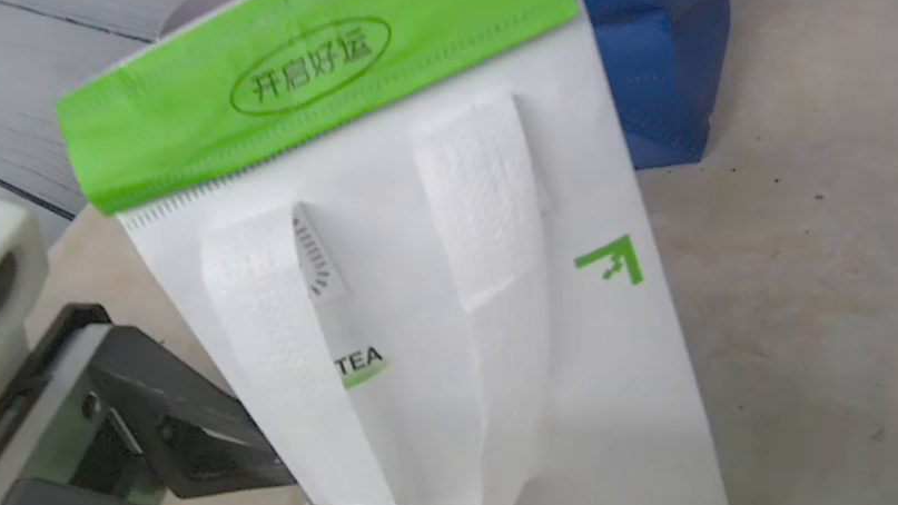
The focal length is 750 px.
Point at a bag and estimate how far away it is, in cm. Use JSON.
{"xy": [358, 170], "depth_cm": 16.3}
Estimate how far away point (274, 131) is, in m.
0.159
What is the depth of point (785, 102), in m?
0.418
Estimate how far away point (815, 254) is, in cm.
36.0
